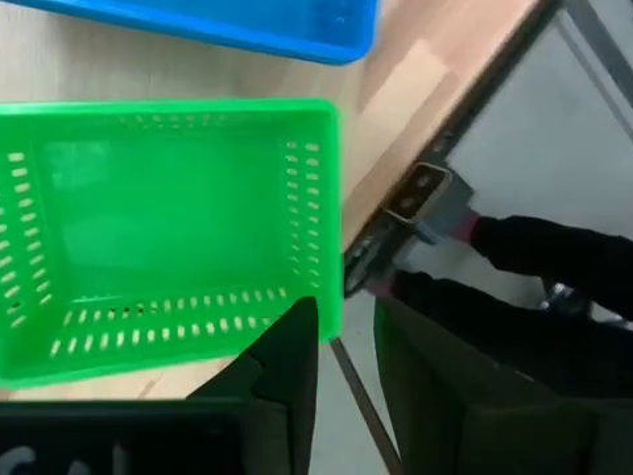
**Question:** Pixel (609, 180) is how far from the camera?
**Answer:** 56.1 in

**Question:** Does pixel (44, 169) fall at a range of less than 4 in from the camera? Write 1 for yes and 0 for no.
**Answer:** 0

**Question:** Guess how far pixel (413, 37) is from the lens.
**Answer:** 11.7 in

**Question:** Please report the distance between the lens and pixel (212, 271).
**Answer:** 10.1 in

**Question:** depth of pixel (239, 221)
**Answer:** 10.0 in

